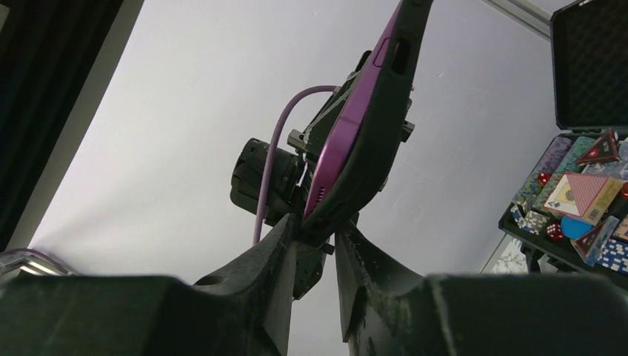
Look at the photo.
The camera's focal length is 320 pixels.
depth from camera for the spot at (52, 39)
Tell me briefly.

Roughly 1.837 m.

What is the depth value of the spot at (572, 255)? Tell me briefly.

Looks like 0.434 m.

How far away does the spot at (378, 227) sit from the point where this was shot? Tell me briefly.

0.750 m, roughly.

Which is the more distant of the spot at (41, 53) and the spot at (94, 132)? Tell me briefly.

Farther: the spot at (41, 53)

